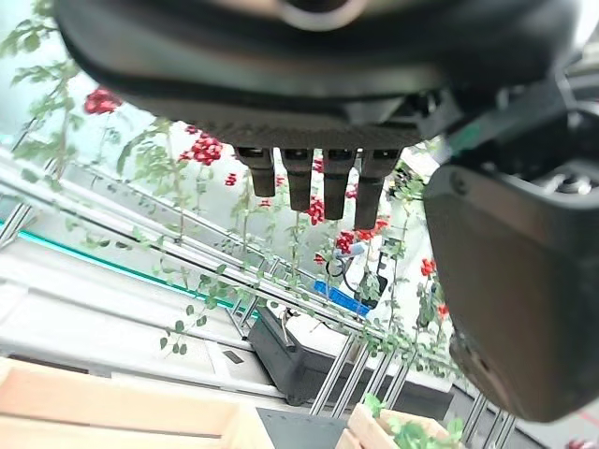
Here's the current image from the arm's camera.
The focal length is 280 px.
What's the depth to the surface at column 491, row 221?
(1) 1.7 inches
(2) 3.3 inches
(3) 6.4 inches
2
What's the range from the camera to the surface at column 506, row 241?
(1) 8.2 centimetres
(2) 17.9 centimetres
1
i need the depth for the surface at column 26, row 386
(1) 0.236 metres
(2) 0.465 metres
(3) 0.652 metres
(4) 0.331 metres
4
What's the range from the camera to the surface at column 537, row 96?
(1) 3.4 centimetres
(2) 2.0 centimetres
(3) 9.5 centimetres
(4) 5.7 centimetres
4
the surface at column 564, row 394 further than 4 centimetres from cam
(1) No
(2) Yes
2
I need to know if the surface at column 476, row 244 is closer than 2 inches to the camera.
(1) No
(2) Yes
1
